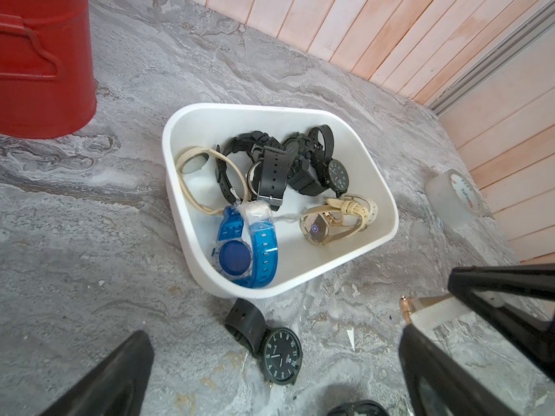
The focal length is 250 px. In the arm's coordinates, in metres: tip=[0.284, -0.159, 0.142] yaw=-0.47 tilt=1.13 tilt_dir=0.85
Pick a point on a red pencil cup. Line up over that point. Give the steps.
Red pencil cup: at (12, 56)
Going straight down, the gripper lands at: (196, 359)
Gap right in the picture ~ -0.153 m
Gap up in the picture ~ 0.139 m
Picture right, in the arm's axes = (cos(yaw), sin(yaw)) = (cos(-0.47), sin(-0.47)) = (0.892, -0.453)
Picture up, in the arm's axes = (-sin(yaw), cos(yaw)) = (0.453, 0.892)
Move = gap right * picture right + gap up * picture up = -0.153 * (0.892, -0.453) + 0.139 * (0.453, 0.892) = (-0.074, 0.193) m
Goal = tip + move = (0.284, -0.159) + (-0.074, 0.193) = (0.210, 0.034) m
Distance to move = sqrt((-0.074)**2 + 0.193**2) = 0.207 m
Lined up to begin with (within 0.02 m)? 0.207 >= 0.02, so no
